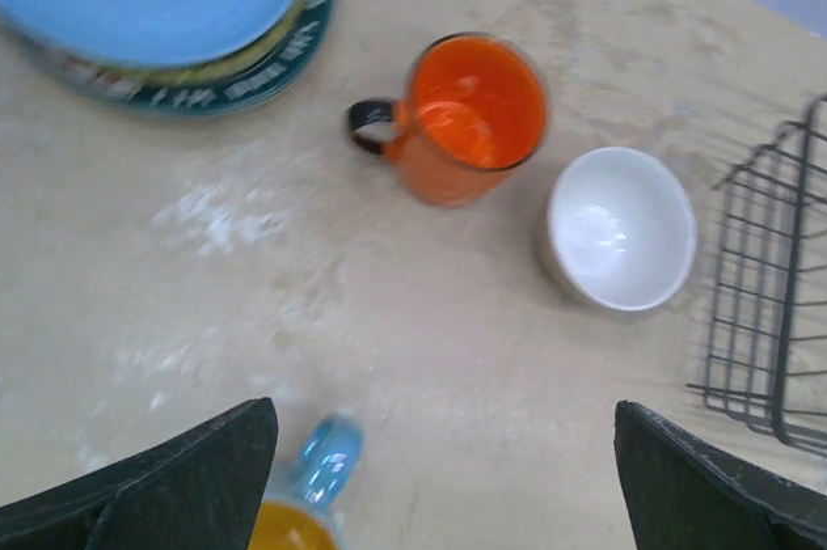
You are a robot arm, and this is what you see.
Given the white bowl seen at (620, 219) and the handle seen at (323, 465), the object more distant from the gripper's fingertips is the white bowl.
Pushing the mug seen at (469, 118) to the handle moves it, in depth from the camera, closer
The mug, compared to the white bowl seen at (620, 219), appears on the left side in the image.
